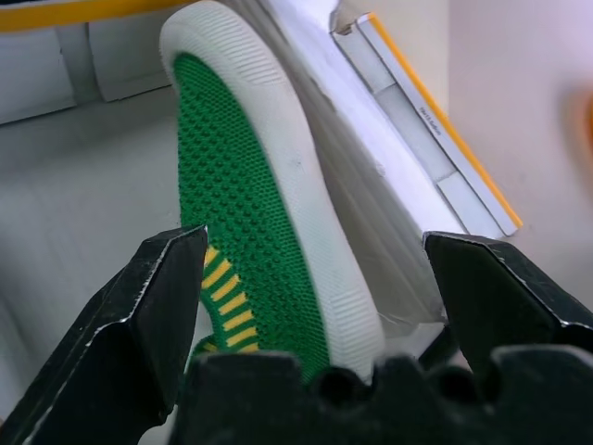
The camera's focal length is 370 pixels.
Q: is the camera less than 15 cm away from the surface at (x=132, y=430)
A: Yes.
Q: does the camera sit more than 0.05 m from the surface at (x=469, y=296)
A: Yes.
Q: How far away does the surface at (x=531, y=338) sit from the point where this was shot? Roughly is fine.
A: 6 cm.
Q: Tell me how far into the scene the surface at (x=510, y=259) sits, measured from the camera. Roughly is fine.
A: 7 cm.
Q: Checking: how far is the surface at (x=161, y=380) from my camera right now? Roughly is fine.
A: 7 cm.
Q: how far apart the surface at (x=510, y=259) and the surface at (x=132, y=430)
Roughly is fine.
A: 8 cm.
